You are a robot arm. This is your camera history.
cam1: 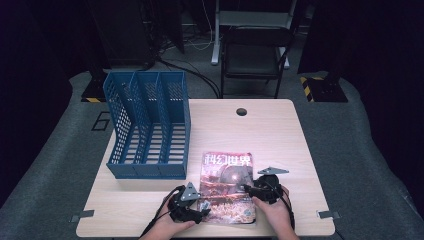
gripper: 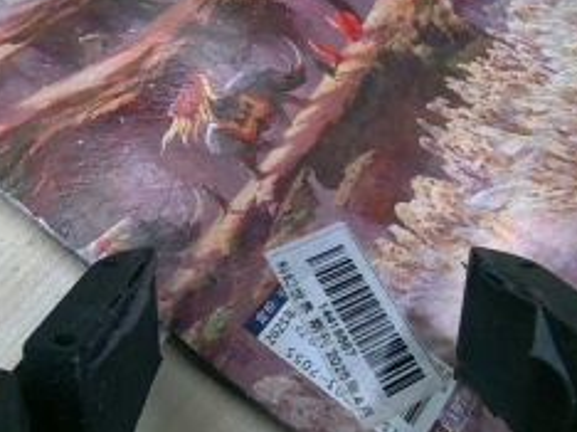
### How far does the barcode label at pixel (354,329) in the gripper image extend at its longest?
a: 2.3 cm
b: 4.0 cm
b

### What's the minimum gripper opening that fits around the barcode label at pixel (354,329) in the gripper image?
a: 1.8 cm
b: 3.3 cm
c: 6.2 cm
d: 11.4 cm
a

